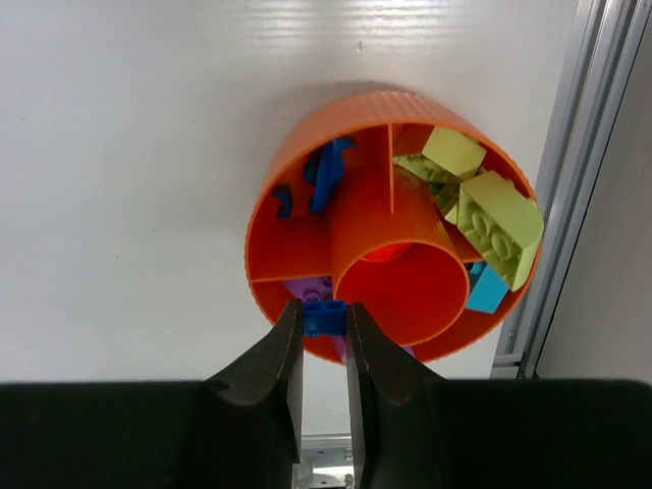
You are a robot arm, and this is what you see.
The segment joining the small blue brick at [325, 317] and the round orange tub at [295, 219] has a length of 12.9 centimeters.
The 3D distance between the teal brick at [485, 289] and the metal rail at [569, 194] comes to 16.6 centimeters.
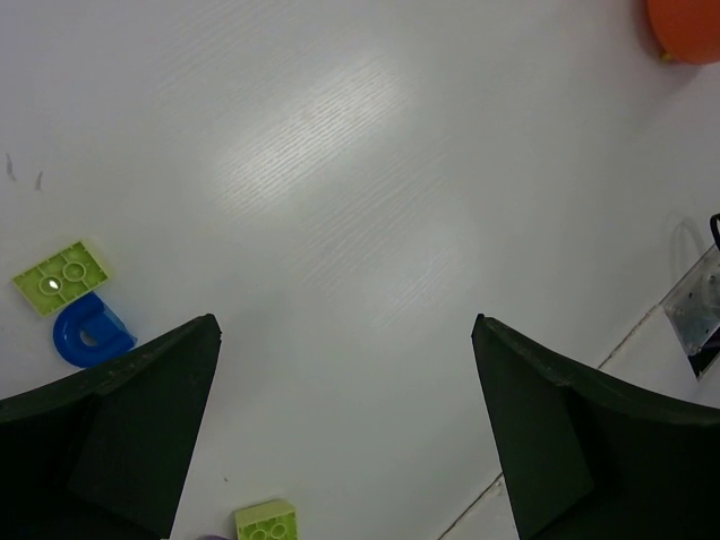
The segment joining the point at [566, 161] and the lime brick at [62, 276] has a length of 44.9 centimeters.
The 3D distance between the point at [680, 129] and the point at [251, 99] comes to 48.0 centimeters.
